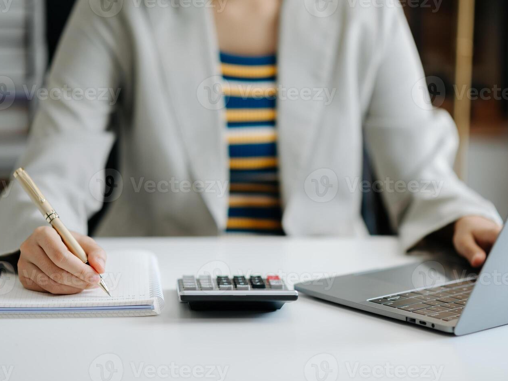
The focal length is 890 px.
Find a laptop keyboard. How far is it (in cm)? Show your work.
Pixel: (432, 300)
Edges: (369, 301), (468, 297)
Size in the image = √((468 − 369)² + (301 − 297)²) = 99 px
Real size ≈ 8.5 cm
Depth = focal length × real size / size in the image = 890 × 8.5 / 99 = 76.4 cm
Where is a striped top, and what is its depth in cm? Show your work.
Pixel: (252, 143)
Edges: (247, 58), (256, 233)
Size in the image = √((256 − 247)² + (233 − 58)²) = 175 px
Real size ≈ 24.7 cm
Depth = focal length × real size / size in the image = 890 × 24.7 / 175 = 125.6 cm
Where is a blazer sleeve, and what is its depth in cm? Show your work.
Pixel: (414, 142)
Edges: (382, 12), (435, 229)
Size in the image = √((435 − 382)² + (229 − 12)²) = 223 px
Real size ≈ 31.0 cm
Depth = focal length × real size / size in the image = 890 × 31.0 / 223 = 123.7 cm
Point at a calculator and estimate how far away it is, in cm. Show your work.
Pixel: (235, 292)
Edges: (177, 291), (297, 295)
Size in the image = √((297 − 177)² + (295 − 291)²) = 120 px
Real size ≈ 10.0 cm
Depth = focal length × real size / size in the image = 890 × 10.0 / 120 = 74.2 cm
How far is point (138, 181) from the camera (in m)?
1.261
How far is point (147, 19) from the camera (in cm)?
118.9
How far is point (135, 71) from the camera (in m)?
1.207
